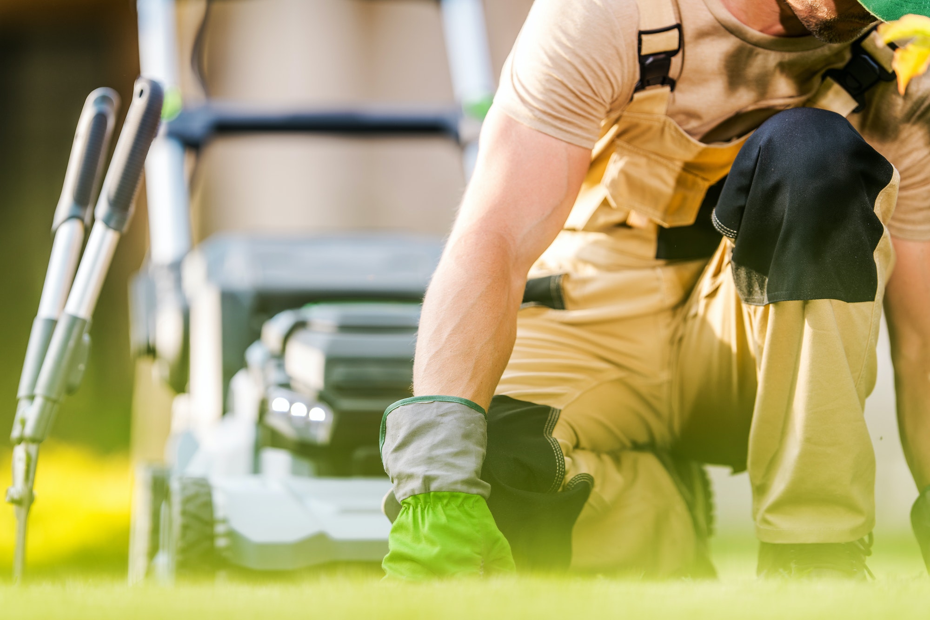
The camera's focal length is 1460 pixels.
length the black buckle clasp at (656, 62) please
About 0.07 metres.

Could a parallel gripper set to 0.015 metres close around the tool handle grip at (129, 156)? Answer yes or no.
No.

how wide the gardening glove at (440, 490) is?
About 0.10 metres.

